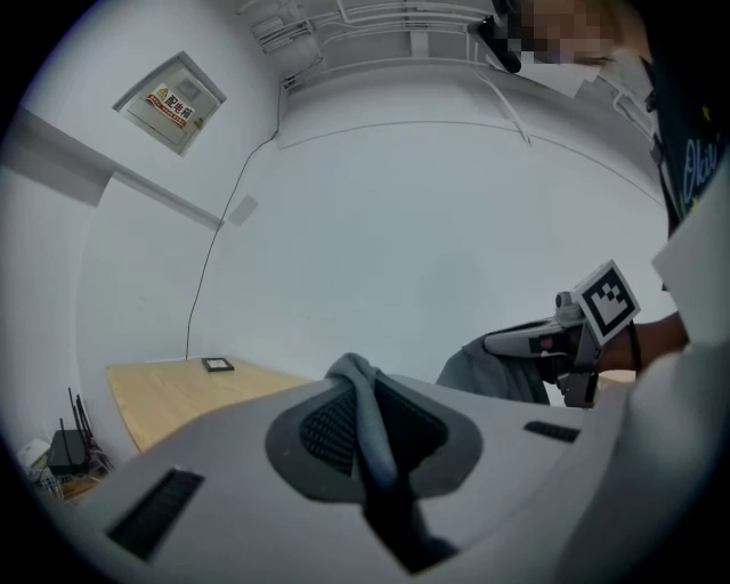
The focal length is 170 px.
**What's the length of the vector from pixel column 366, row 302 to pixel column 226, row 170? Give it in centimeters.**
Straight line: 112.8 cm.

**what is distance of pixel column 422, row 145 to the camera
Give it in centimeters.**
It's about 73.5 cm away.

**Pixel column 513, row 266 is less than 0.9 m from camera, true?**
yes

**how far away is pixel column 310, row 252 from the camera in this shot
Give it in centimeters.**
Close to 75.7 cm.

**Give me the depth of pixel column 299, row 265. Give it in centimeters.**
Depth: 75.9 cm.

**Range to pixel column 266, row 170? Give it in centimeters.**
Its depth is about 95.6 cm.

